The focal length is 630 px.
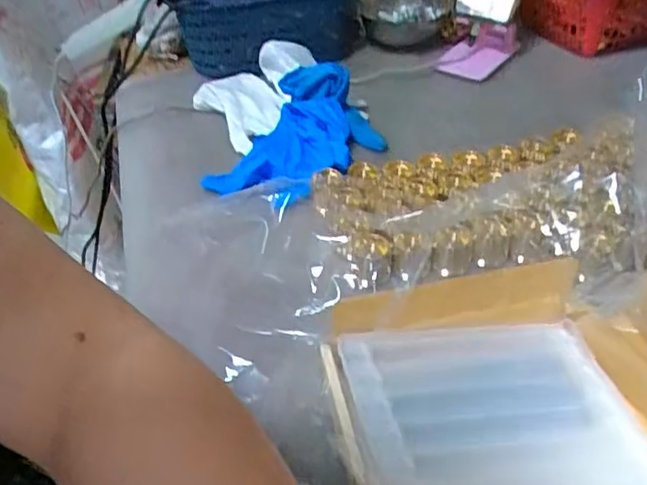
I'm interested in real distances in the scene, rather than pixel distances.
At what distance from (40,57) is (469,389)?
0.86 meters

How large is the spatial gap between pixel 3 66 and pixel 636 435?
0.86m

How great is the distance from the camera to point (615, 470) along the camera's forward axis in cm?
33.5

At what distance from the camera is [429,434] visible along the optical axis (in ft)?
1.11

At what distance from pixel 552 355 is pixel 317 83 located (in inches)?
13.09

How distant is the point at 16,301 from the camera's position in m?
0.23

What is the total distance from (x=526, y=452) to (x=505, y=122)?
0.44 meters

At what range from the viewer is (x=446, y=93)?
70.8 centimetres

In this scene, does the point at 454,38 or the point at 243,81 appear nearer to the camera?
the point at 243,81

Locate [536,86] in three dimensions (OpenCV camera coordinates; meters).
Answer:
(0.221, -0.162, 0.661)

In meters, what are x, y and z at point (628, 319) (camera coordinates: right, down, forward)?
(0.184, 0.047, 0.386)

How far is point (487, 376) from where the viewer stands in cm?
38.1

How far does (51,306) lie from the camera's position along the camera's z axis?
0.24 m

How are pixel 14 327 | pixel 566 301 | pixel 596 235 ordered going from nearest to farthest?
1. pixel 14 327
2. pixel 566 301
3. pixel 596 235

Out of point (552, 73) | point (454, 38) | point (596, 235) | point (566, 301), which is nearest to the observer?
point (566, 301)

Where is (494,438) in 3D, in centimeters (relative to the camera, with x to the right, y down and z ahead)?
(9.4, 10.8, 35.2)

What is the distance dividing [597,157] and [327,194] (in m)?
0.23

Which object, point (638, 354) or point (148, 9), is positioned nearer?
point (638, 354)

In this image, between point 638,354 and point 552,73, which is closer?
point 638,354

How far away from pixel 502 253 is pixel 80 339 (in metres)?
0.34

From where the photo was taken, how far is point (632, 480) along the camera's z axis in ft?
1.09

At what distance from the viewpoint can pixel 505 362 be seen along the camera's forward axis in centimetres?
39.1

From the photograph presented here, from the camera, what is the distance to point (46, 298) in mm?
238
